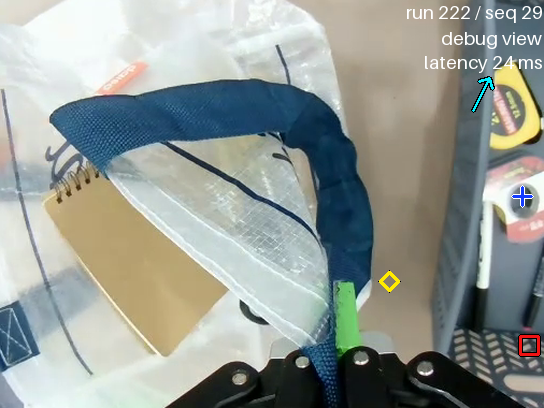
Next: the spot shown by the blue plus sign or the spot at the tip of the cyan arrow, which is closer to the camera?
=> The spot at the tip of the cyan arrow
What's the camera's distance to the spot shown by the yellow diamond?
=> 32.8 centimeters
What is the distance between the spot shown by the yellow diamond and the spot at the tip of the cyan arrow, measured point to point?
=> 20.8 centimeters
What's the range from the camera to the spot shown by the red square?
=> 27.1 centimeters
